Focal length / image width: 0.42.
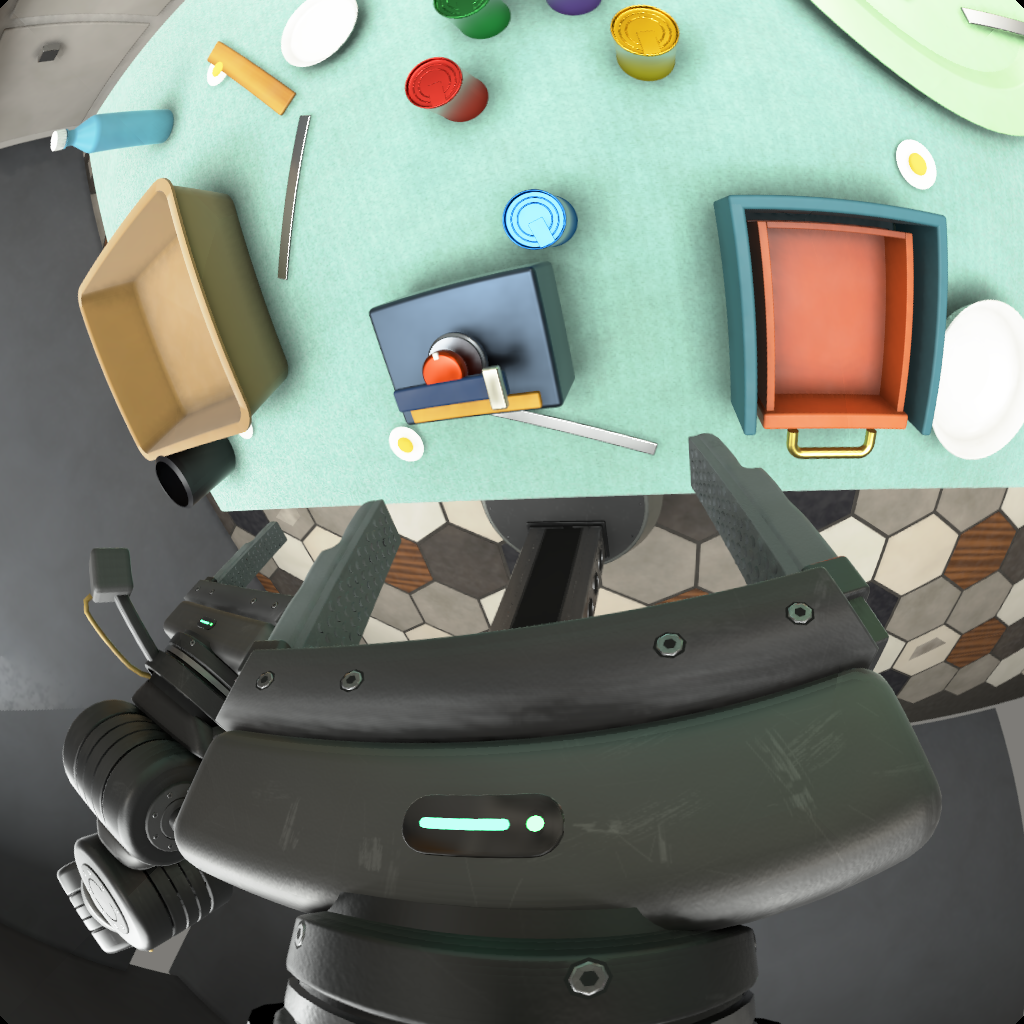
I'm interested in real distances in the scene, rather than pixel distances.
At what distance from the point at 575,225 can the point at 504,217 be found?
0.258ft

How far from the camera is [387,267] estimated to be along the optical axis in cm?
41.8

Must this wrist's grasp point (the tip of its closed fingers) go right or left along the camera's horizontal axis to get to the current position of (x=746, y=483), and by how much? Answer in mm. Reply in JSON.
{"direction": "right", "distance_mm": 54}

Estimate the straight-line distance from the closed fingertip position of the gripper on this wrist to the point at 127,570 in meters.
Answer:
0.210

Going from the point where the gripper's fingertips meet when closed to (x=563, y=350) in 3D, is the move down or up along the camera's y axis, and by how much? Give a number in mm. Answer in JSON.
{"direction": "up", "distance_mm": 148}

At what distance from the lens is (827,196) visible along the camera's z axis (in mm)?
248

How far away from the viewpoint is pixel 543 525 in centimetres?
124.2

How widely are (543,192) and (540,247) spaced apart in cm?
4.8

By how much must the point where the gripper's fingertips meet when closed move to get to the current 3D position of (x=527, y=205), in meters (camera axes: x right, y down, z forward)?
(0.004, -0.244, 0.141)

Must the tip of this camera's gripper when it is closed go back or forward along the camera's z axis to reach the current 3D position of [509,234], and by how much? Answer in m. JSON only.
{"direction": "forward", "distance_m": 0.159}

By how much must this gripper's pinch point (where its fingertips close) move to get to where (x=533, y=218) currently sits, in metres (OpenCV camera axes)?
(0.009, -0.234, 0.147)

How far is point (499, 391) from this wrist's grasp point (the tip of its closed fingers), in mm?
202

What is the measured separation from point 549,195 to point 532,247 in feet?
0.159

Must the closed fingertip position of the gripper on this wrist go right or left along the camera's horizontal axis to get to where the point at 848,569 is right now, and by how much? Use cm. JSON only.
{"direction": "right", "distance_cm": 5.9}

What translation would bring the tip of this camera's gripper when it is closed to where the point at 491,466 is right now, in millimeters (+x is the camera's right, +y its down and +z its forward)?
(-34, -50, 392)

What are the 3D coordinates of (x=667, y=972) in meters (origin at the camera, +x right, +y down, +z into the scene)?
(0.014, 0.040, 0.020)

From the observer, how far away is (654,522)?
1.199 m

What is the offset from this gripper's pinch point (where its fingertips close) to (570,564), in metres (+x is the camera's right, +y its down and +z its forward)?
(0.140, 0.140, 0.930)

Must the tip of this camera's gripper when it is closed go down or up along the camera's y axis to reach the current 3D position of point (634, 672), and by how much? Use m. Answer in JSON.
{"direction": "down", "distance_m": 0.029}

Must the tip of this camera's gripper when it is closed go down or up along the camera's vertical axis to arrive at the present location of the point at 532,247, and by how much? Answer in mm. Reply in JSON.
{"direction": "up", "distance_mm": 213}
